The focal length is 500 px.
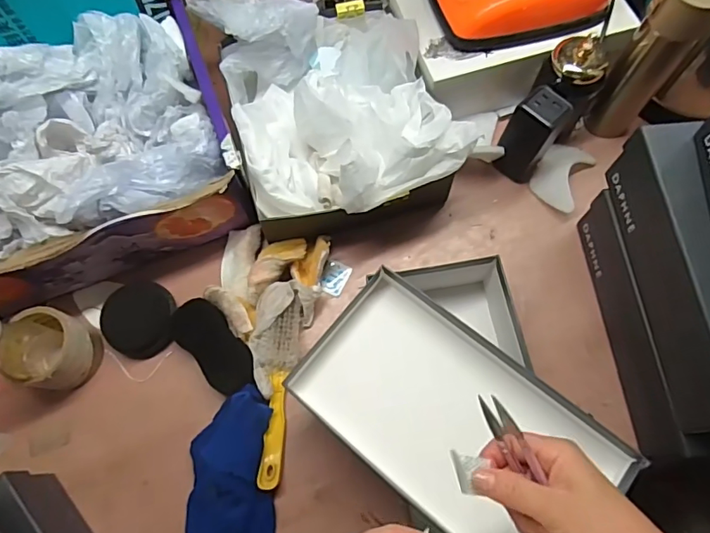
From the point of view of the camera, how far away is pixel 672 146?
1.684ft

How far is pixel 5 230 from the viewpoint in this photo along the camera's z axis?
549 millimetres

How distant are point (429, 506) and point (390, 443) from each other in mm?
66

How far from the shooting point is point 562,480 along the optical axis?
354mm

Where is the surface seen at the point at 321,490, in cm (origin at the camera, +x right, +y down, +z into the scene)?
(-4.0, 25.7, 59.1)

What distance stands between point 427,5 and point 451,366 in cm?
48.7

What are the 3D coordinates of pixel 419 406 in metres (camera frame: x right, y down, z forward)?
(0.068, 0.147, 0.542)

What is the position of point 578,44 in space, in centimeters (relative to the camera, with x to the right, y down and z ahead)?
(26.9, -26.8, 60.6)

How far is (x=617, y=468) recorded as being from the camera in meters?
0.491

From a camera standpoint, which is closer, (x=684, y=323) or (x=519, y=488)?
(x=519, y=488)

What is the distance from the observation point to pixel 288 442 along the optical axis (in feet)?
1.977

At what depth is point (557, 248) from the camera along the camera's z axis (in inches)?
26.85

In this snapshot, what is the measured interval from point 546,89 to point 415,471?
468 mm

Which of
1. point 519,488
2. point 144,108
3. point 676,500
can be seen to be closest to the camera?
point 519,488

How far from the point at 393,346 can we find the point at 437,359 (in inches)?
1.95

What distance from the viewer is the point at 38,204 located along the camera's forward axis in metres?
0.537

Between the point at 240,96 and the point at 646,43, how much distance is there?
1.751 ft

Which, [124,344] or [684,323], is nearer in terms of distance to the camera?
[684,323]

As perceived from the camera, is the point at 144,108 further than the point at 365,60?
No

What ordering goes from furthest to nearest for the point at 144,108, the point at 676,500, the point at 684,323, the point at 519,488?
the point at 676,500
the point at 144,108
the point at 684,323
the point at 519,488

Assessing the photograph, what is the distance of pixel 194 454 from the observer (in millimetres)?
594

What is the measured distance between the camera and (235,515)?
0.566 metres

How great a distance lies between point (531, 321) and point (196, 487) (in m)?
0.457
